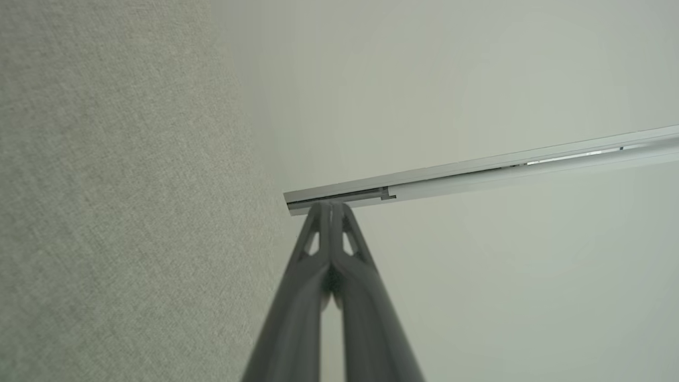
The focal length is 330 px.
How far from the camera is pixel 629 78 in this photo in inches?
24.18

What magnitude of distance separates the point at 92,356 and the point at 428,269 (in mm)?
799

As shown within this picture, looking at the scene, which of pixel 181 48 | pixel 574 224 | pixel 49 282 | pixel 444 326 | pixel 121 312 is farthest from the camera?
pixel 444 326

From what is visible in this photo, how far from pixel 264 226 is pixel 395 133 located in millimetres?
431

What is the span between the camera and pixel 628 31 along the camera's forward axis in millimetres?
578

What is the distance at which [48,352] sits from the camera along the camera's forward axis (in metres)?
0.133

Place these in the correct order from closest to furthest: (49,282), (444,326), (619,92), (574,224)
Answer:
(49,282) → (619,92) → (574,224) → (444,326)

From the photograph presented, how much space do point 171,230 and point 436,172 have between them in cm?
61.9

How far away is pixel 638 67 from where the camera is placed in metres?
0.604

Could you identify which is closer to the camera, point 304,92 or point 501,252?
point 304,92

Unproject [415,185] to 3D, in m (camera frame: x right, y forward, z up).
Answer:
(0.178, 0.765, 0.014)

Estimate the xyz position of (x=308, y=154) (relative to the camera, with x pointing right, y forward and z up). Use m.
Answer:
(-0.068, 0.738, 0.085)

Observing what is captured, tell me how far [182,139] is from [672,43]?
0.848m

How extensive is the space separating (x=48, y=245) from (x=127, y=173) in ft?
0.194

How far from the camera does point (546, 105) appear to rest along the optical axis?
2.136 ft

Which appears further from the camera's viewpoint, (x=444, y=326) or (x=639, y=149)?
(x=444, y=326)

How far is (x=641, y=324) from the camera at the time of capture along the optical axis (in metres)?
0.872

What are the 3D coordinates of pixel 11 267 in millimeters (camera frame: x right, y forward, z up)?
(-131, 126, -31)

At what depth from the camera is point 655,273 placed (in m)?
0.803

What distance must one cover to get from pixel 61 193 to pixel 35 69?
0.059 m

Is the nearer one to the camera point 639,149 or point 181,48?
point 181,48

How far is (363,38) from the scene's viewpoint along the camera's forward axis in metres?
0.618

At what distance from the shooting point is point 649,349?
90.6cm
